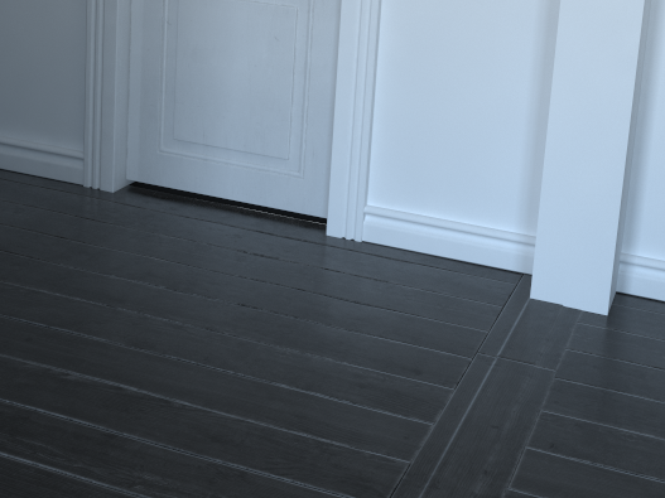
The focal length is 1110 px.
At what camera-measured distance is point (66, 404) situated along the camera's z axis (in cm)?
262

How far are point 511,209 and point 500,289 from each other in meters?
0.25

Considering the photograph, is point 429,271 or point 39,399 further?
point 429,271

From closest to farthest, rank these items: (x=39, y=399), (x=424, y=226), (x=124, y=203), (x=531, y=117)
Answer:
(x=39, y=399), (x=531, y=117), (x=424, y=226), (x=124, y=203)

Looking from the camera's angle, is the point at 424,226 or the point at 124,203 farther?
the point at 124,203

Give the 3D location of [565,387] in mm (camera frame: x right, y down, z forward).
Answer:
(572, 333, 2810)

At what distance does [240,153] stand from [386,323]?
0.98m

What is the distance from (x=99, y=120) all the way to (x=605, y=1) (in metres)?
1.81

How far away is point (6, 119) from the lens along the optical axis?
4.02 meters

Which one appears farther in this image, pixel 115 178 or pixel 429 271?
pixel 115 178

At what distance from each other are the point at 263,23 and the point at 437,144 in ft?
2.31

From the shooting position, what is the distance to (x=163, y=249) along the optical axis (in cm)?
347

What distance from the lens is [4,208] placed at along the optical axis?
3709mm

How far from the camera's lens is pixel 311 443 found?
2.52 meters

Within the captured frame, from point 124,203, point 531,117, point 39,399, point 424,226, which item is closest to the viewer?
point 39,399

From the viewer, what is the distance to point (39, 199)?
3.80m

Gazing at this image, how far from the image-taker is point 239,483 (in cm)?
237

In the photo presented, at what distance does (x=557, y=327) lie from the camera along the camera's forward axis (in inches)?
123

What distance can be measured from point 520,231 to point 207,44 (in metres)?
1.20

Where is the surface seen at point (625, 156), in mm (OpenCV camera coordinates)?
(803, -248, 3031)

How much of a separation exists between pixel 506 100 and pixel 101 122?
142 cm

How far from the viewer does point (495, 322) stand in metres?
3.15

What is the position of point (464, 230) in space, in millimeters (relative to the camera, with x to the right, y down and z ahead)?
(409, -59, 3471)
